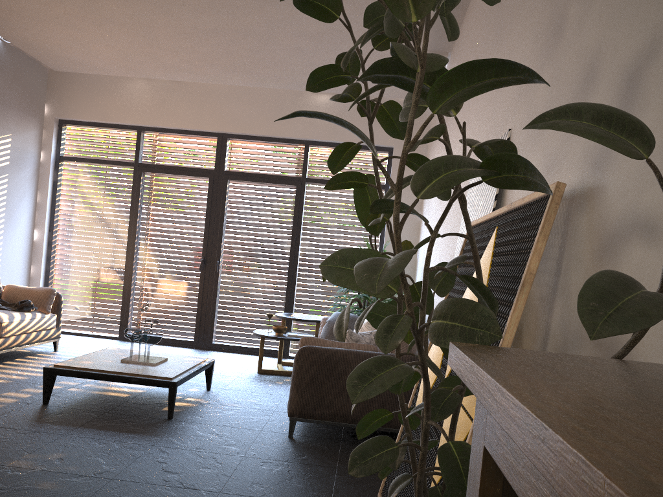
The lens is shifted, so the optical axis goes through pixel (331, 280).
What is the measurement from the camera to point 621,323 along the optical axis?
0.71m

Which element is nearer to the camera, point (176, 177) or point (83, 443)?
point (83, 443)

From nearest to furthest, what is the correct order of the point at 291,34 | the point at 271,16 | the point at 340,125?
1. the point at 340,125
2. the point at 271,16
3. the point at 291,34

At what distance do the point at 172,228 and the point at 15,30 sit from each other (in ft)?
9.40

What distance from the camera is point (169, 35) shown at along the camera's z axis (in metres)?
5.75

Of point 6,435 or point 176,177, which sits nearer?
point 6,435

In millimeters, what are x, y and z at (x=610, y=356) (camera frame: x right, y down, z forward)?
(686, 188, 1410)

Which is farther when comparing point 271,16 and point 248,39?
point 248,39

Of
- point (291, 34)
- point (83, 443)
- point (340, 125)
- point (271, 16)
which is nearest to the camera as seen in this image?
point (340, 125)

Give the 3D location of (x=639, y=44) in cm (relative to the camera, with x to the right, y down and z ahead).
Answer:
(76, -58, 142)

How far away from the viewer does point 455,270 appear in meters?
2.11

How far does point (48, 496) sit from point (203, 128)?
18.5 feet

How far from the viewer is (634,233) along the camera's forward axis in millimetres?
1344

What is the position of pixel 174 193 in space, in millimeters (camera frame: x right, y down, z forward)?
(-2132, -1180, 7784)

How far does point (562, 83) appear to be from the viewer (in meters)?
2.01

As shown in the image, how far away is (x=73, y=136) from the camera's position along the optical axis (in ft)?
25.8

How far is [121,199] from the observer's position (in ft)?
25.7

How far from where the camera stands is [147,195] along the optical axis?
7.81 m

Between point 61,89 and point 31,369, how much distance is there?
408 centimetres

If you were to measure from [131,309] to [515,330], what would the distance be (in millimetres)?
6928

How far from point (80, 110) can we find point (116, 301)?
8.54 feet

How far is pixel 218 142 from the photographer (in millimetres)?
7663

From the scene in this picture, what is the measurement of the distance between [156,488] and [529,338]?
6.99 feet
